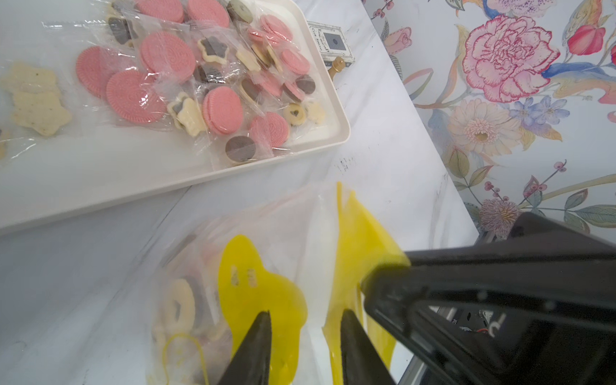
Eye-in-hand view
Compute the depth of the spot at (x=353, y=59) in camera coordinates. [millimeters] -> 414 mm
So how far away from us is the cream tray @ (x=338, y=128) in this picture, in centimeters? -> 35.1 cm
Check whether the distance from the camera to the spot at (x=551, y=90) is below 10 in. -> no
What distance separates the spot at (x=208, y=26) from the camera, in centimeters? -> 24.5 cm
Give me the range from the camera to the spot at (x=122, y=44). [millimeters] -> 207 mm
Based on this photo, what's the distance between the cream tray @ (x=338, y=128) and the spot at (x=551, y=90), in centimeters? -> 40.8 cm
